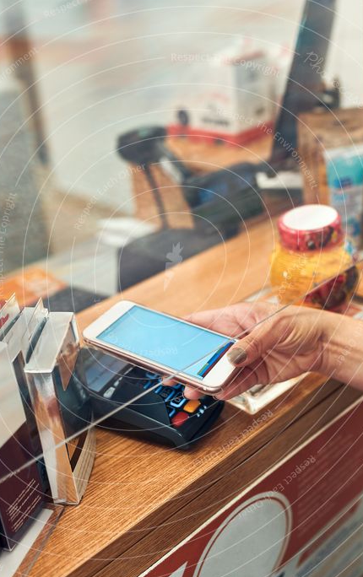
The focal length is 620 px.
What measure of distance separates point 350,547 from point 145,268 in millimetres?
443

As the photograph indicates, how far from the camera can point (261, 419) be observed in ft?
1.97

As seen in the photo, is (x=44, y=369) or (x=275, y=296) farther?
(x=275, y=296)

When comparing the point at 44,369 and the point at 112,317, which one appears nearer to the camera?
the point at 44,369

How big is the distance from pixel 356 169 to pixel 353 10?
0.38 meters

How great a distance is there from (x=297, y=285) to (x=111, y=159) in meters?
0.26

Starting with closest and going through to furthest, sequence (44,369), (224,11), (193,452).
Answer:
(44,369), (193,452), (224,11)

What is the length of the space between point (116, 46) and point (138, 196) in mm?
176

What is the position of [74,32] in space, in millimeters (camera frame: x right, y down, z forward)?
(-118, -282, 685)

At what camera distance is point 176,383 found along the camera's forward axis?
558 mm

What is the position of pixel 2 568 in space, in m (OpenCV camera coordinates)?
(-0.13, 0.21, 0.46)

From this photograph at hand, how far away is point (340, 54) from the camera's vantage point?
1095mm

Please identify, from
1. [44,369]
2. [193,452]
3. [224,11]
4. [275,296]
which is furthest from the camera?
[224,11]

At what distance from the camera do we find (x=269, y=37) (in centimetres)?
98

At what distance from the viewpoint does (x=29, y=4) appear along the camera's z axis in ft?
2.11

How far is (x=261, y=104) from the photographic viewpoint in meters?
1.00

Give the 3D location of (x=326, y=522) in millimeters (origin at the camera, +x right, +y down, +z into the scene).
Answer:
(174, 281, 749)

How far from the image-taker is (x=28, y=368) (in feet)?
1.51

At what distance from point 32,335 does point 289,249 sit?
324 millimetres

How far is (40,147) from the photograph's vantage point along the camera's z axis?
71 cm

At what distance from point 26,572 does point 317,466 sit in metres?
0.37

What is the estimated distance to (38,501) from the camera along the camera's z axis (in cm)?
50

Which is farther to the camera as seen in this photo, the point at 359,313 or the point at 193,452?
the point at 359,313
